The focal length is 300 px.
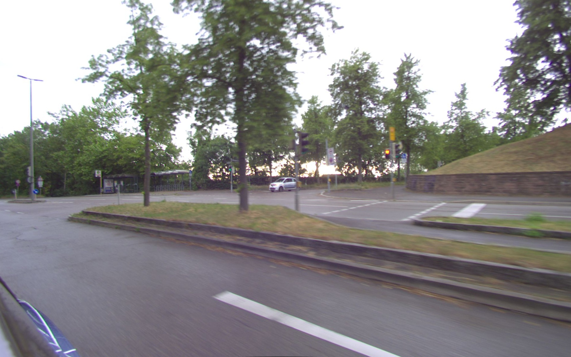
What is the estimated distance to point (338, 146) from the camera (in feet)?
94.8

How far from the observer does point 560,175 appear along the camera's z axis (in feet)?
47.4

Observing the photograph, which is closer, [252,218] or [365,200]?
[252,218]

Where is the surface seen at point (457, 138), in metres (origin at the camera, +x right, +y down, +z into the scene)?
(22.23, -4.78, 37.35)

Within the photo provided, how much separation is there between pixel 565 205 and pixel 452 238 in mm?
9020

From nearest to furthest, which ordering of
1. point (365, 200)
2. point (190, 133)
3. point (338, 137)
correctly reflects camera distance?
point (190, 133), point (365, 200), point (338, 137)

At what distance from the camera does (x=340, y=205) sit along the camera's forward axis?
52.4ft

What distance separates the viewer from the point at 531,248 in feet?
18.0

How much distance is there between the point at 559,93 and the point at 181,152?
147 ft

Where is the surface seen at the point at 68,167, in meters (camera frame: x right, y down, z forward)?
(-34.30, -1.55, 47.89)

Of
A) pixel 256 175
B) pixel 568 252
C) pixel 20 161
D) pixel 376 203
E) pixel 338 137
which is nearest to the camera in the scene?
pixel 568 252

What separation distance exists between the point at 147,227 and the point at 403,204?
1197 centimetres

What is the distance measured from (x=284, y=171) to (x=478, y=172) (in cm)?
3169

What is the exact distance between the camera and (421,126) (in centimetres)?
3077

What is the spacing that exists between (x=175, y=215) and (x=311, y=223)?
6.25 metres

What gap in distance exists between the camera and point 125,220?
35.0 feet

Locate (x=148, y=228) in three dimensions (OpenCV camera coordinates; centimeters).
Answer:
(-408, 154, 917)

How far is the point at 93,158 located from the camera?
4410cm

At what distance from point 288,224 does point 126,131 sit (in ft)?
164

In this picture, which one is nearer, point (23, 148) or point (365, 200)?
point (365, 200)

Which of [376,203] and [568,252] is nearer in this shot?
[568,252]

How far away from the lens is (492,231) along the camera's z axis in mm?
6338

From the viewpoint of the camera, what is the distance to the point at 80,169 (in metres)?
50.0
